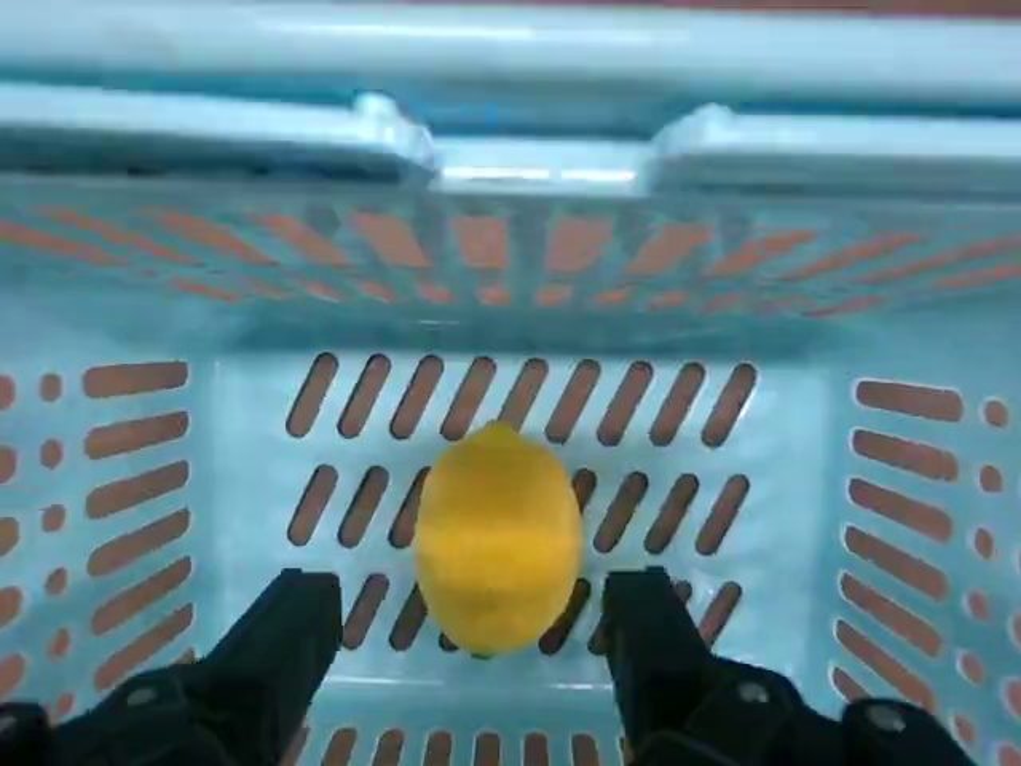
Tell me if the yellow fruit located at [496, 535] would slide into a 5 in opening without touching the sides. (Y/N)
Y
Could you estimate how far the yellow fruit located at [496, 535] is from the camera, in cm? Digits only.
21
